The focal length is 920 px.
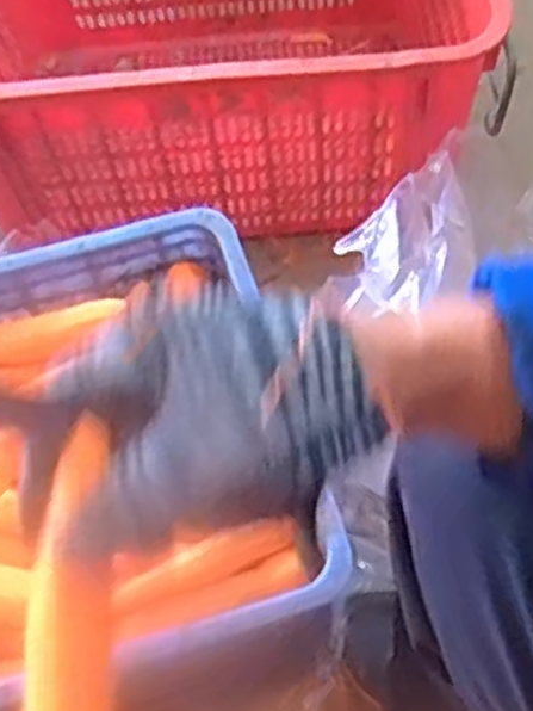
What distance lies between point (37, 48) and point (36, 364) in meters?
0.643

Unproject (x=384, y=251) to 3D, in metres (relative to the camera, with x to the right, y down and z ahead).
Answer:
(0.100, -0.088, 0.772)

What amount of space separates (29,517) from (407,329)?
0.147 m

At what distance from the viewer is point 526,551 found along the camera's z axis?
40.7cm

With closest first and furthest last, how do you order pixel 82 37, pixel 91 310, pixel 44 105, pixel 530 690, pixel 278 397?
pixel 278 397 → pixel 530 690 → pixel 91 310 → pixel 44 105 → pixel 82 37

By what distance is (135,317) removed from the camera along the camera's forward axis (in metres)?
0.781

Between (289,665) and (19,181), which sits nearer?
(289,665)

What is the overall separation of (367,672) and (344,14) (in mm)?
907

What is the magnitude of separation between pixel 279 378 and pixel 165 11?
1115mm

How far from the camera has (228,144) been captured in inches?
37.77

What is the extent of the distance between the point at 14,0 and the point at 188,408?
42.61 inches

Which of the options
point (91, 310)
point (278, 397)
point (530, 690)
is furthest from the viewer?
point (91, 310)

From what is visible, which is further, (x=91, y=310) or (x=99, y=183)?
(x=99, y=183)

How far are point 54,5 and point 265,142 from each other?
484mm

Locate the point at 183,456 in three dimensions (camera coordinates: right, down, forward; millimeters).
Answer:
(-26, 32, 297)

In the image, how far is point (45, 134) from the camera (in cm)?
93.2

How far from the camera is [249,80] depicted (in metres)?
0.860

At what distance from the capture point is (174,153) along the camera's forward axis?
3.183 ft

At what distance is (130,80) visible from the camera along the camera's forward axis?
2.820 feet

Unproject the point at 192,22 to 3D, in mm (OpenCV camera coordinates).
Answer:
(-103, -470, 1311)

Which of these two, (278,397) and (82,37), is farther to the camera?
(82,37)

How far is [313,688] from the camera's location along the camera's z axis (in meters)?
0.805

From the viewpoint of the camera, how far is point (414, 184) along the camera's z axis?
853 mm
